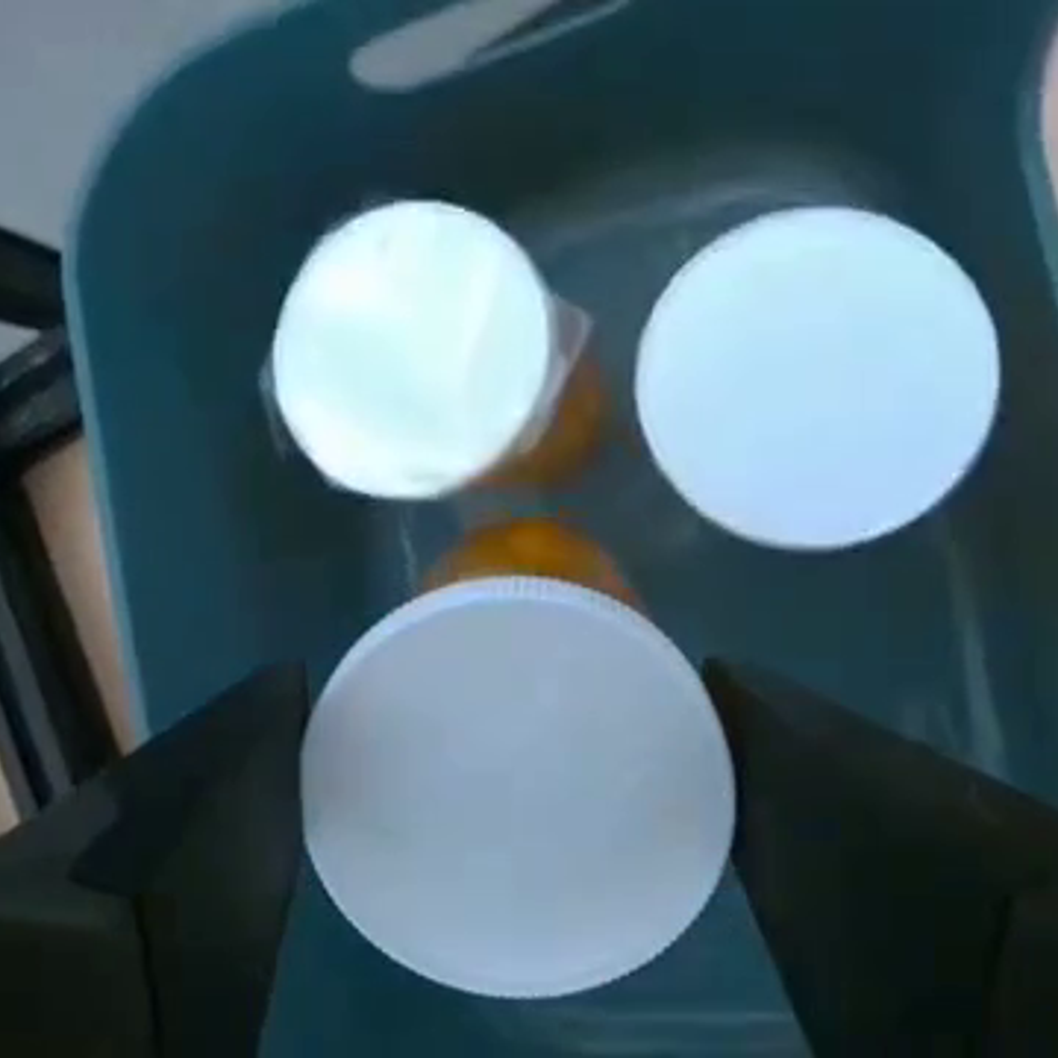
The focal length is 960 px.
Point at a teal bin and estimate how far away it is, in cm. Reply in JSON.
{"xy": [642, 119], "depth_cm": 17.4}
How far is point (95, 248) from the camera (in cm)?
15.0
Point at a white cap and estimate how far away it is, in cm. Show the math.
Location: (518, 794)
Opposite edges: (518, 580), (518, 994)
Span in pixels = 994 - 580 = 414 px
Actual span ~ 4.5 cm
Depth = focal length * actual span / span in pixels = 960 * 4.5 / 414 = 10.4 cm
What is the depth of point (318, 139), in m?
0.16
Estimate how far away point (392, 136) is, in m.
0.17
